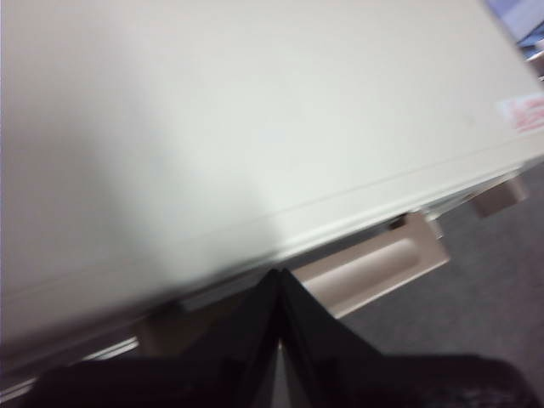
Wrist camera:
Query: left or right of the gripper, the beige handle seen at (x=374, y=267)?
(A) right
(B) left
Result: (A)
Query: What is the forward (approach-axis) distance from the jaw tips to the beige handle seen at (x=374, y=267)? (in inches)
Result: 0.8 inches
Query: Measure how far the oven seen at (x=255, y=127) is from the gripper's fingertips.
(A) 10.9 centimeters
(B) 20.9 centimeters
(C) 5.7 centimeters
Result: (C)
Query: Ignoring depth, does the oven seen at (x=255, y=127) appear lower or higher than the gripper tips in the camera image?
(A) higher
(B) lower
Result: (A)
